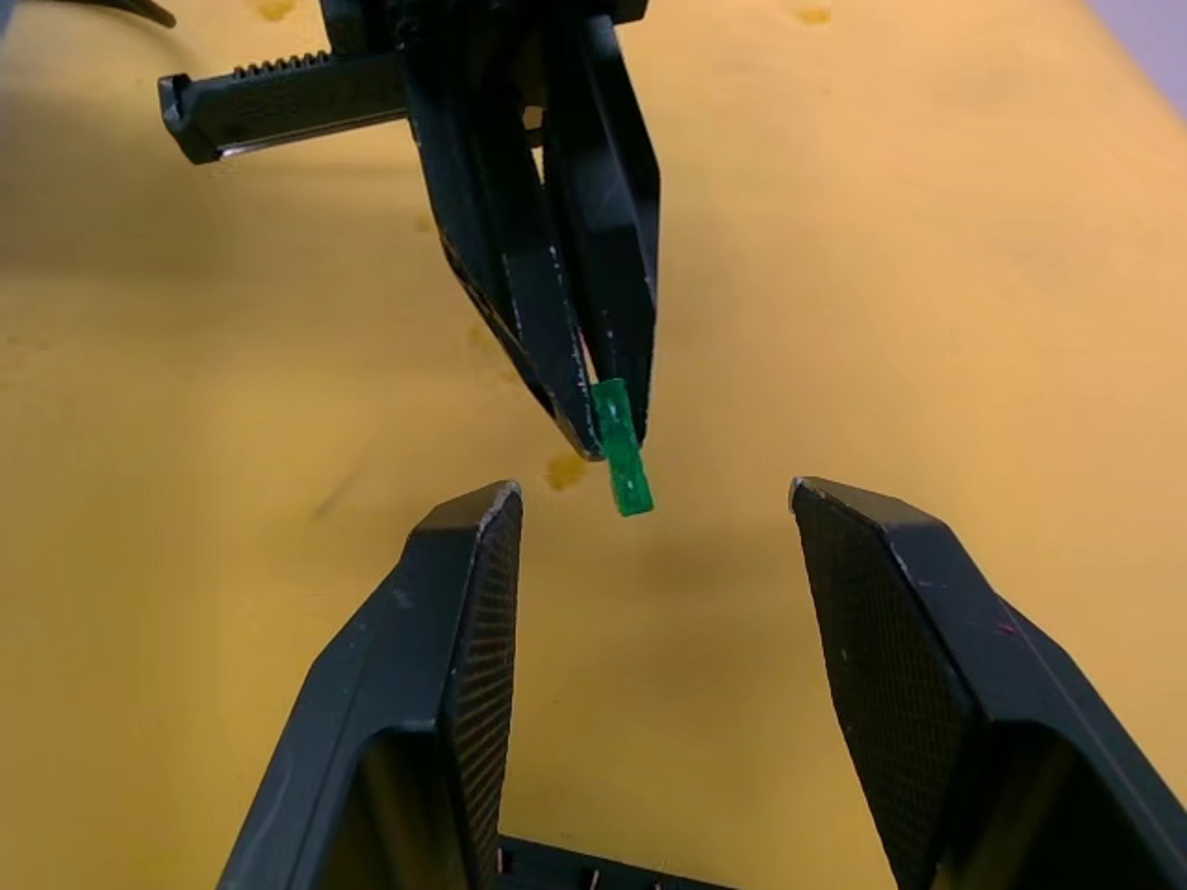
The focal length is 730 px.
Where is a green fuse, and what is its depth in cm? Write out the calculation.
Position in the image: (612, 403)
Endpoints: (605, 380), (636, 512)
Apparent size = sqrt((636 - 605)^2 + (512 - 380)^2) = 136 px
Actual size ≈ 2.0 cm
Depth = focal length * actual size / apparent size = 730 * 2.0 / 136 = 10.7 cm
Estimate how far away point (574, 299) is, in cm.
11.0
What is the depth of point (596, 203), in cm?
11.0
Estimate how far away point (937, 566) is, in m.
0.07
